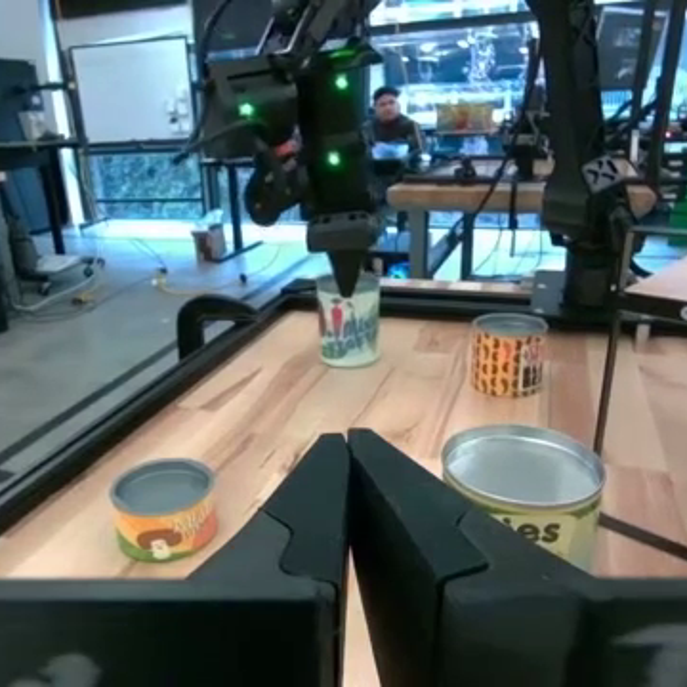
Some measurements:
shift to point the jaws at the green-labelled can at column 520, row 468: 3.6 inches to the right, 3.3 inches down
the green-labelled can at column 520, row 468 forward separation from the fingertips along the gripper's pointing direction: 5.4 inches
